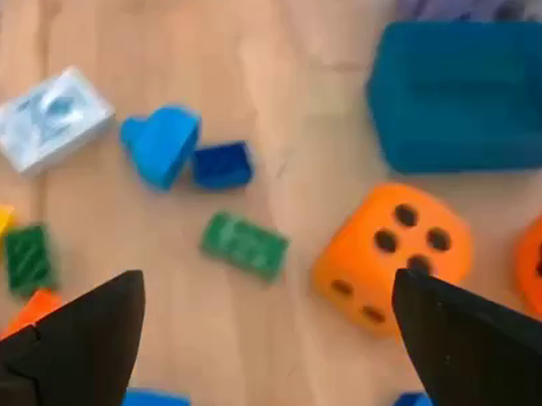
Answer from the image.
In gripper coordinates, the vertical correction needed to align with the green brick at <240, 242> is 8.2 cm down.
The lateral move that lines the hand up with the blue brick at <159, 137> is 6.5 cm to the left.
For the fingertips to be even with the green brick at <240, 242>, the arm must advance 20.8 cm.
